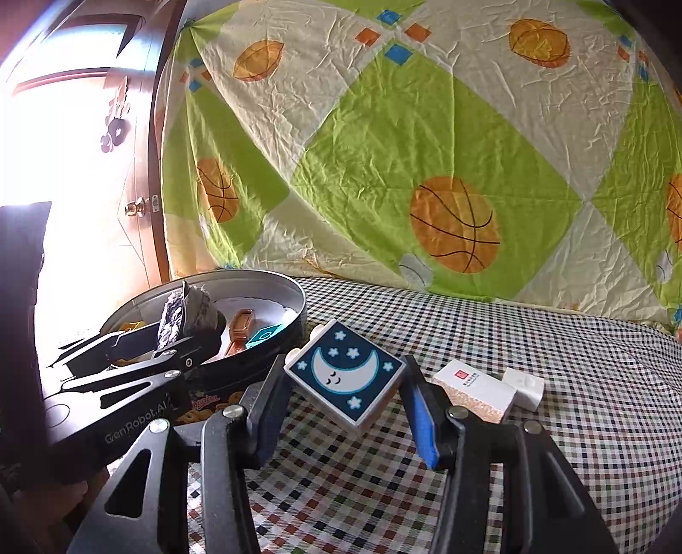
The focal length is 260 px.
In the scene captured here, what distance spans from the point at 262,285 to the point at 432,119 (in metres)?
0.37

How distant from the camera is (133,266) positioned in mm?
757

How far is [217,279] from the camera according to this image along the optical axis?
384 mm

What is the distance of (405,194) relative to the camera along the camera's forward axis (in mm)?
393

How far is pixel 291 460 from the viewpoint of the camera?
0.16 m

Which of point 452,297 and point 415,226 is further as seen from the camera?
point 452,297

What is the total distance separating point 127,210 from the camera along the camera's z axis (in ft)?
1.88

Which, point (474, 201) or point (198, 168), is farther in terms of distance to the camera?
point (198, 168)

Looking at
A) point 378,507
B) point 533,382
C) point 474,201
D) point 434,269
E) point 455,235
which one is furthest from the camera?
point 434,269

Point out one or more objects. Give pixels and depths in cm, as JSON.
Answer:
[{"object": "tin", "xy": [293, 299], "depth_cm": 34.5}, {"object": "checkered tablecloth", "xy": [553, 340], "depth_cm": 28.8}, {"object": "small white block", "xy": [525, 385], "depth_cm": 19.5}, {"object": "basketball-print sheet", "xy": [426, 150], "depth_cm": 34.9}]

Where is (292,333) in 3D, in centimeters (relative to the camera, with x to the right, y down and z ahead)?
(-4.6, 3.6, 22.9)

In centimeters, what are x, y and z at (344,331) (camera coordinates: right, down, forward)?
(0.0, 1.5, 10.6)

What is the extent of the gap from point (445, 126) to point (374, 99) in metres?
0.12

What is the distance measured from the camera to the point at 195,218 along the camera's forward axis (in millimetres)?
603

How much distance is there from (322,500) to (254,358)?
0.12 m

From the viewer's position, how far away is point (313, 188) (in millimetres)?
454

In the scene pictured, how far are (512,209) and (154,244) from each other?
0.91 metres

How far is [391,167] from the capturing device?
381mm
